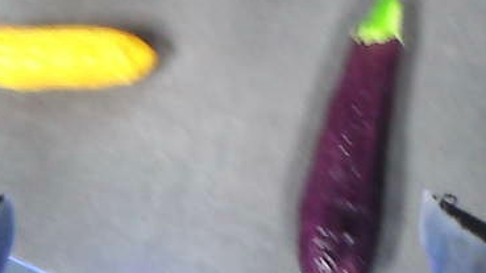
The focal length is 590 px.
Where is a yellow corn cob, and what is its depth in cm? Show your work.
Position in the image: (11, 57)
Edges: (63, 25), (63, 87)
Apparent size = 87 − 25 = 62 px
Physical size ≈ 4.1 cm
Depth = focal length × physical size ÷ apparent size = 590 × 4.1 ÷ 62 = 39.0 cm
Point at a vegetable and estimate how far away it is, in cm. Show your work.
Position in the image: (341, 199)
Edges: (318, 140), (384, 149)
Apparent size = √((384 − 318)² + (149 − 140)²) = 67 px
Physical size ≈ 3.6 cm
Depth = focal length × physical size ÷ apparent size = 590 × 3.6 ÷ 67 = 31.7 cm
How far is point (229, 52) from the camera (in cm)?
39.1
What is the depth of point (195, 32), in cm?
40.2
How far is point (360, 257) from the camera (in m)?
0.307
